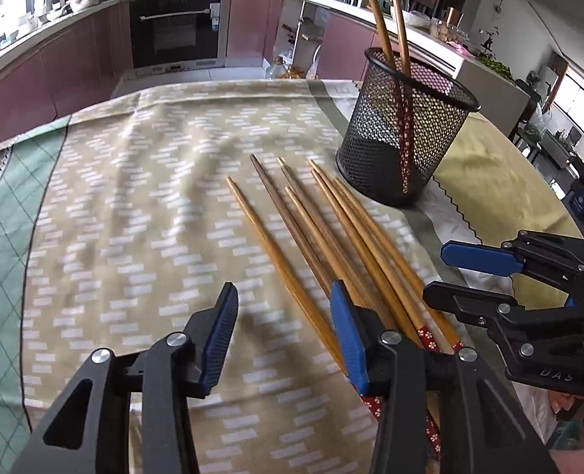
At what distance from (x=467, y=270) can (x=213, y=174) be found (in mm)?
204

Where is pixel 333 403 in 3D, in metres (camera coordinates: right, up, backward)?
(0.021, -0.082, -0.111)

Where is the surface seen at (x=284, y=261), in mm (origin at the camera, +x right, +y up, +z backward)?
(-5, -14, -152)

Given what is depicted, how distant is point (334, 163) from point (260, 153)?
62 millimetres

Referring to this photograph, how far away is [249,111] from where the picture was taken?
24.1cm

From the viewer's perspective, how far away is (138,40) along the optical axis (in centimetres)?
145.2

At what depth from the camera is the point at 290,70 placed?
1.40 meters

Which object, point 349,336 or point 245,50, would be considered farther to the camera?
point 245,50

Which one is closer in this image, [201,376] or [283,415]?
[201,376]

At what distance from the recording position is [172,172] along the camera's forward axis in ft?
0.58

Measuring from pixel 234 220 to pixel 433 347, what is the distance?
14.4 cm

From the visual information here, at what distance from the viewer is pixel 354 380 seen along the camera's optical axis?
0.07 meters

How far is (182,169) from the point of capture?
0.587 ft

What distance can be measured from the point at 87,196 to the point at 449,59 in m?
0.85

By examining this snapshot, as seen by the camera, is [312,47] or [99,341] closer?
[99,341]

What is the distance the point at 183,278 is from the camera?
0.444 ft

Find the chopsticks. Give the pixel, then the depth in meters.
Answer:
(324,235), 0.167 meters

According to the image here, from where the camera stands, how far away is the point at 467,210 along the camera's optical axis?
21.5 centimetres
